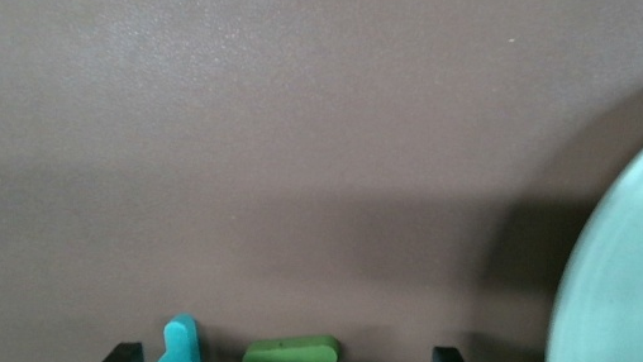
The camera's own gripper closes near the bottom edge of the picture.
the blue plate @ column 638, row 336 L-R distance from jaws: Right by 11 centimeters
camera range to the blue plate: 16 centimeters
